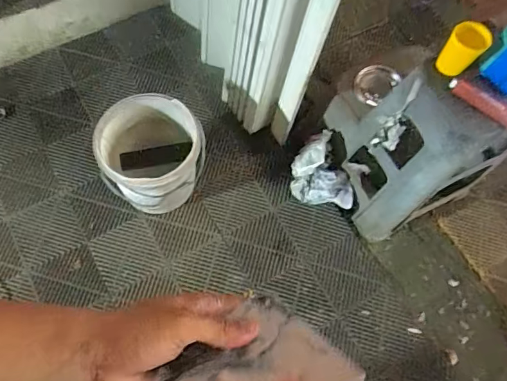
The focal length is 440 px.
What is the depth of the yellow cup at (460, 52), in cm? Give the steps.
Edge pixels: (437, 71), (486, 25)
Physical size: about 15.0 cm
Size in pixels = sqrt((486 - 437)^2 + (71 - 25)^2) = 67 px
Depth = focal length * physical size / size in pixels = 440 * 15.0 / 67 = 98.5 cm
